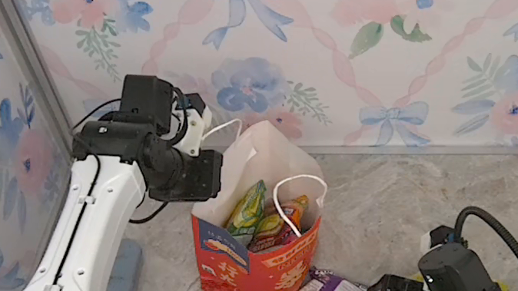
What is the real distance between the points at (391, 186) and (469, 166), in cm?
18.0
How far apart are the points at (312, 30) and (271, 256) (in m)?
0.471
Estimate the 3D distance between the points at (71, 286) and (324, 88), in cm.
76.2
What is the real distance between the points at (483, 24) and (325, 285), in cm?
55.4
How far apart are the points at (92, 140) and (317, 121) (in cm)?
67.5
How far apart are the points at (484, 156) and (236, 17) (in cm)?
58.7
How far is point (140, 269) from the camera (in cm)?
103.1
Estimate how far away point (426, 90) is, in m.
1.153
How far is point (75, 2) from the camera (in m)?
1.002
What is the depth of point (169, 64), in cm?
110.7
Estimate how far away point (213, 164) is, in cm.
75.9
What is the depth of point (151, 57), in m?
1.092
